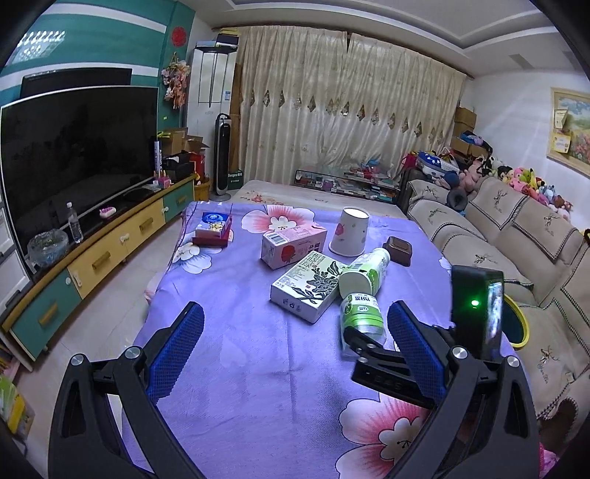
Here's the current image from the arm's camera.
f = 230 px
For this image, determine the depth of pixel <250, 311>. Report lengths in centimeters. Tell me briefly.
Maybe 29 cm.
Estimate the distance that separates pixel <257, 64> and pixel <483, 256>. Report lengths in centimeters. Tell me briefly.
About 306 cm.
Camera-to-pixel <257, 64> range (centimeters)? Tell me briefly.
Around 217 cm.
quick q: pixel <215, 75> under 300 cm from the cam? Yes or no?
Yes
